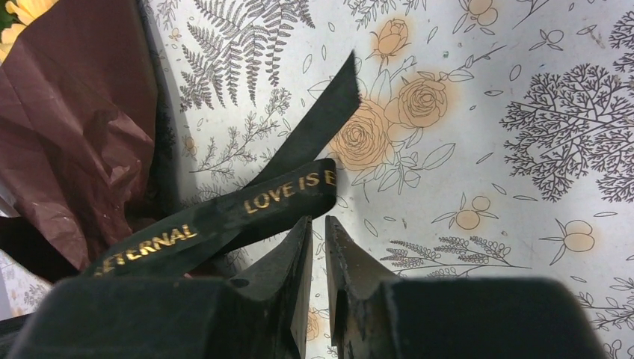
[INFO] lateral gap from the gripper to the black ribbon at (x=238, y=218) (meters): left 0.052
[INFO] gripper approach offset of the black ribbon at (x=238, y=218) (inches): 1.4
